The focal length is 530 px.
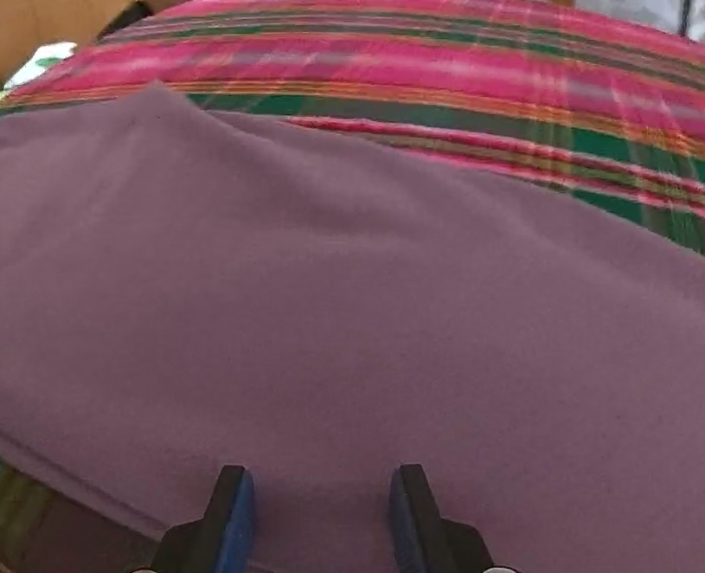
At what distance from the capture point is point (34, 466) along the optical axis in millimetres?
138

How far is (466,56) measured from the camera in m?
0.40

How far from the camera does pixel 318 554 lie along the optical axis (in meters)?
0.12

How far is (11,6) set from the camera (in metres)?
1.20

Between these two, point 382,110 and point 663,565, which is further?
point 382,110

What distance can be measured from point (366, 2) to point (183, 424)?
1.924 ft

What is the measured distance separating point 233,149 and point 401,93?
0.14 meters

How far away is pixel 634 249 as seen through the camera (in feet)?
0.58

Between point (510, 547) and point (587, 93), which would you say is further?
point (587, 93)

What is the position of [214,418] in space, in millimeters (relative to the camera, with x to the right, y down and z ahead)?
(-39, 37, 143)

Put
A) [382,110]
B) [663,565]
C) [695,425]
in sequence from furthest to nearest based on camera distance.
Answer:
[382,110] > [695,425] > [663,565]

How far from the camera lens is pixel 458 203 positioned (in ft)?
0.65

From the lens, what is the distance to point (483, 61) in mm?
385

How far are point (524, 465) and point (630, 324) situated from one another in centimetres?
6.4

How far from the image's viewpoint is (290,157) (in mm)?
231

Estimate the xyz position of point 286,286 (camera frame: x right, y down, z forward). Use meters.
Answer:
(-0.022, 0.000, 0.177)

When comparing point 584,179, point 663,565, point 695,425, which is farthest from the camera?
point 584,179

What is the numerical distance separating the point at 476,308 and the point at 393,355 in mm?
31

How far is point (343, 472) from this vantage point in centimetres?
12.8

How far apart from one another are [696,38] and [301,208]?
1.85 m

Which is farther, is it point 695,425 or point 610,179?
point 610,179

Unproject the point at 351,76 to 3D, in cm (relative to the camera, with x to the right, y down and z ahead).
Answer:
(0.0, -15.3, 36.7)

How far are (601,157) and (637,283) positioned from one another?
4.92 inches
